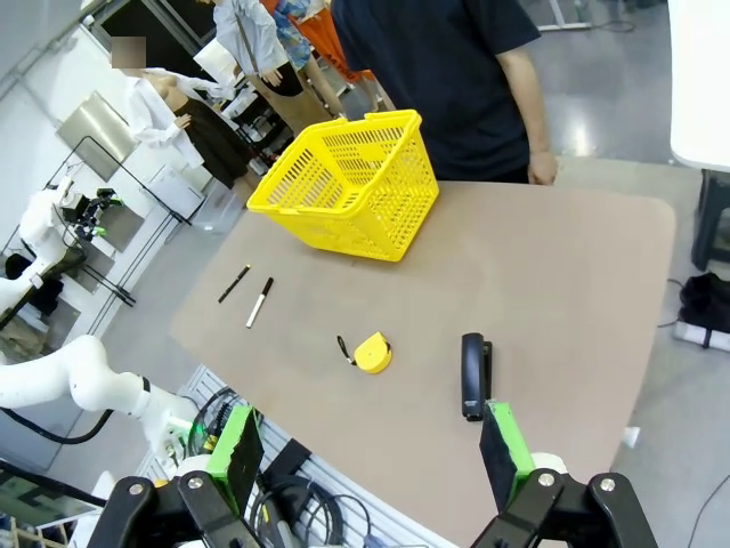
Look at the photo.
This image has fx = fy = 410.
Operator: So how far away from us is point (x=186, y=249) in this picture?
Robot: roughly 381.3 centimeters
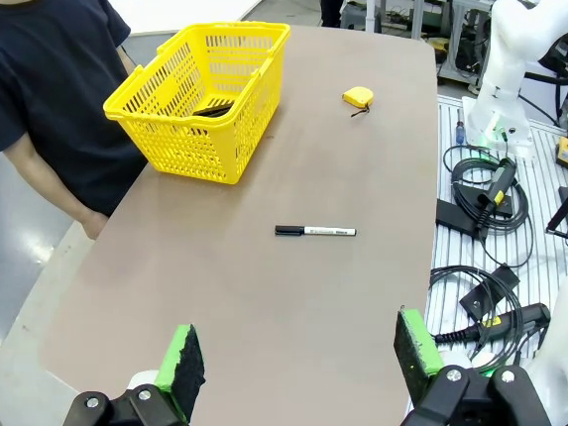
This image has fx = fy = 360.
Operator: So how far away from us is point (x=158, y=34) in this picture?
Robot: roughly 125.7 centimeters
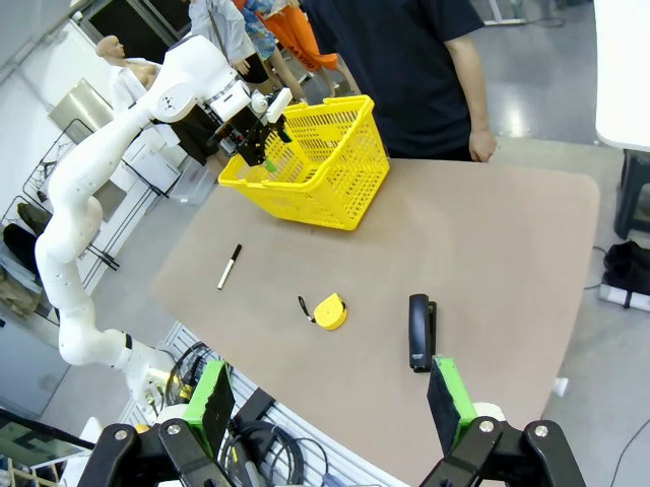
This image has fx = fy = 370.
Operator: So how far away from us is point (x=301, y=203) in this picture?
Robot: roughly 75.0 centimeters
